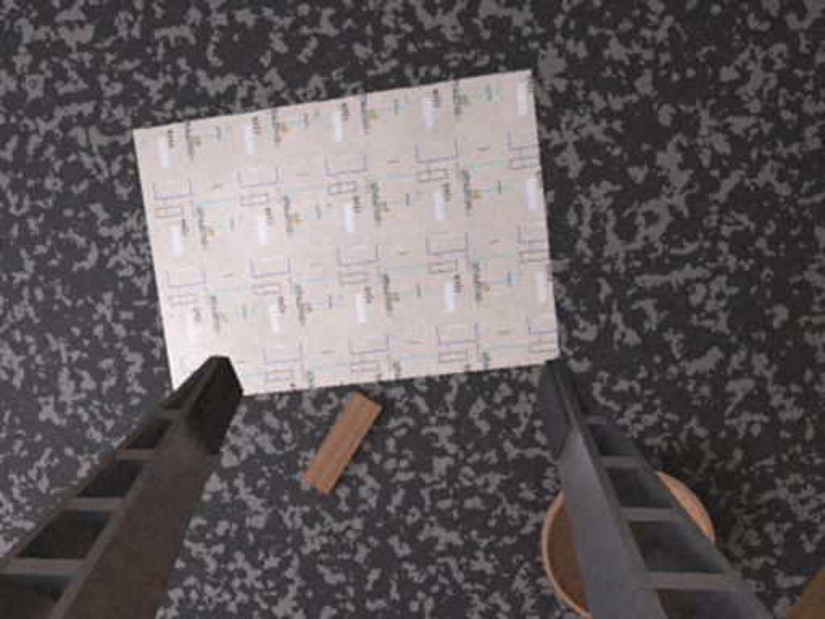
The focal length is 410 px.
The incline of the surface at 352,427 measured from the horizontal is 0°.
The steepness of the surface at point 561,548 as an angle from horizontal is 41°.
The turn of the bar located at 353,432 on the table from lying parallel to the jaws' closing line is 59°.
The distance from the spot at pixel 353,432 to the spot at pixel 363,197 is 6.9 in.
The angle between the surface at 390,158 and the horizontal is 0°.
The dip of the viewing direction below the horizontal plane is 85°.
